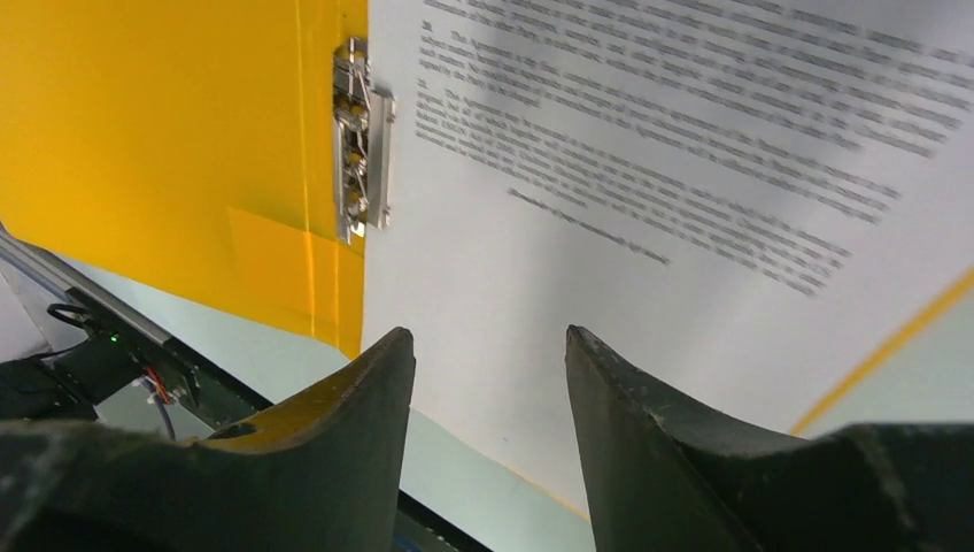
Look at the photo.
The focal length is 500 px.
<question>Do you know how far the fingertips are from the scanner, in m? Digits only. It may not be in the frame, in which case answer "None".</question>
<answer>None</answer>
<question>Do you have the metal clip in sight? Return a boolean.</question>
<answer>True</answer>
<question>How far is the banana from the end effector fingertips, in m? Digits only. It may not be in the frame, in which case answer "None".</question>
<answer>None</answer>
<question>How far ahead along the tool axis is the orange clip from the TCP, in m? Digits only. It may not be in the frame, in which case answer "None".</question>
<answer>None</answer>
